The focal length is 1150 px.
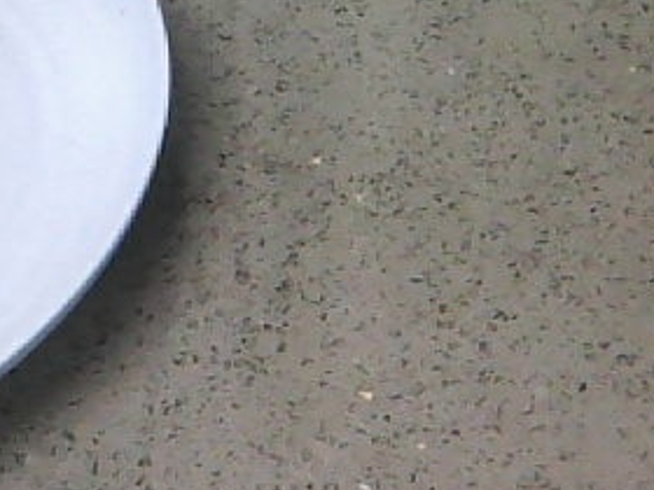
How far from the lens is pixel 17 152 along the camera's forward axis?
315 mm

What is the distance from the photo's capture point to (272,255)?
11.97 inches

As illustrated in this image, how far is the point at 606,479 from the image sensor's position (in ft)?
0.89

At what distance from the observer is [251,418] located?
0.28 m

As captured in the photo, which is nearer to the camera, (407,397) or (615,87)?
(407,397)

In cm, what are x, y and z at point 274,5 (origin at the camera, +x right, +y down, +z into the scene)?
(-1.6, -7.3, 35.5)

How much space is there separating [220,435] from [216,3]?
14.4 cm

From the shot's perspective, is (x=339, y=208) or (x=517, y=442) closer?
(x=517, y=442)

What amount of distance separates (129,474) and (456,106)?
5.56 inches

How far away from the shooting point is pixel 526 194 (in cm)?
31.7

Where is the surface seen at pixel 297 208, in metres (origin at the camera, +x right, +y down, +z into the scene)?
(-0.008, -0.010, 0.313)

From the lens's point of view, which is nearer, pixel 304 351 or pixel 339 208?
pixel 304 351

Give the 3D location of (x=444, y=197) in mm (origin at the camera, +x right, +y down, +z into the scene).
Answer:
(33, -13, 316)

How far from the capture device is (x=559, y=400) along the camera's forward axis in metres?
0.28

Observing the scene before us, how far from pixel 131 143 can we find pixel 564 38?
140 mm

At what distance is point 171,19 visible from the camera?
35.1 centimetres

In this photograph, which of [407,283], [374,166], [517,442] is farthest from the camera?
[374,166]

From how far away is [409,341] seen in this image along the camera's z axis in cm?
29.0

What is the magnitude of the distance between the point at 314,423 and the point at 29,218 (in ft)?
0.30

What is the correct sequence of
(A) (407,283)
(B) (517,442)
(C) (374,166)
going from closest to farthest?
1. (B) (517,442)
2. (A) (407,283)
3. (C) (374,166)

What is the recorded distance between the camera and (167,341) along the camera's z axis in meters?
0.29

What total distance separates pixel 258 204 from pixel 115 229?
53 millimetres
